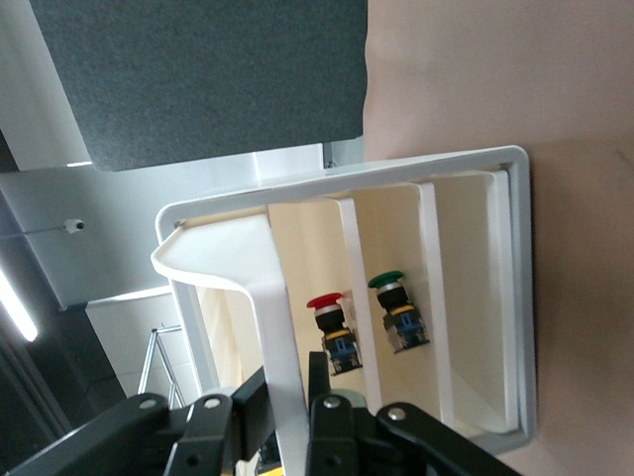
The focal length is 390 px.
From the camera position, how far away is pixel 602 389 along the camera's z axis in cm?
27.8

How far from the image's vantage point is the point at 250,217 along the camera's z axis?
267mm

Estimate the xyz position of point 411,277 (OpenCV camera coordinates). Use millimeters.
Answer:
(89, 34, 375)

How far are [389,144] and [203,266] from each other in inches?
19.74

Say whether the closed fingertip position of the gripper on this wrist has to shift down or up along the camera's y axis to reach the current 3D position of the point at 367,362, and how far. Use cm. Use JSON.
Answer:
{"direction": "down", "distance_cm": 3.9}

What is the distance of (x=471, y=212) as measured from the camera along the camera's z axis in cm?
34.6

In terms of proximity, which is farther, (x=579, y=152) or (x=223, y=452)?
(x=579, y=152)

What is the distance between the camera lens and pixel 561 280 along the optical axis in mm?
300

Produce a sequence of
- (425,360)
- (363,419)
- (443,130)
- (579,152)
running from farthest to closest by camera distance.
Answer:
(443,130) → (425,360) → (579,152) → (363,419)

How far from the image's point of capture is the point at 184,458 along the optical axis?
0.09 metres

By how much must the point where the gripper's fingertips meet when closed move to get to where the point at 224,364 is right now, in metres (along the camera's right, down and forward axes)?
(-0.071, 0.042, 0.162)

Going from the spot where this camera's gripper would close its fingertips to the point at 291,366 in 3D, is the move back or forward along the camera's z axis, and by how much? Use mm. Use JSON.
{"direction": "back", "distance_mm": 32}

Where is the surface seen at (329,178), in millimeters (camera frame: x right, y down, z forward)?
(7, -46, 277)

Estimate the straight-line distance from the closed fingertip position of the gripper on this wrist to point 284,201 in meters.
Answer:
0.14

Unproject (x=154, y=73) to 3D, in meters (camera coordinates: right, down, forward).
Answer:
(-1.018, -1.031, 2.336)

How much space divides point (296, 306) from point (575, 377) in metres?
0.26

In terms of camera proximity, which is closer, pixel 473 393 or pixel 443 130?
pixel 473 393

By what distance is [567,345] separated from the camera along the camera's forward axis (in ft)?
1.00

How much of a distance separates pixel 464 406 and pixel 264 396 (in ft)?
1.13

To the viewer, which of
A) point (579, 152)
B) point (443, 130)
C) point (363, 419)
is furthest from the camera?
point (443, 130)

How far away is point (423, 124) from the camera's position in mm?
488

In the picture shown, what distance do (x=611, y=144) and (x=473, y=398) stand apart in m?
0.28

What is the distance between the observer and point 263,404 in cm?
12.8

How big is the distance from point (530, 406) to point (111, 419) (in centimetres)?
36.9

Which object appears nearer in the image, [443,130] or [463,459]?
[463,459]

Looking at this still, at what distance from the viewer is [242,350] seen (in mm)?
372

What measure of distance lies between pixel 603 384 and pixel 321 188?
24.9 centimetres
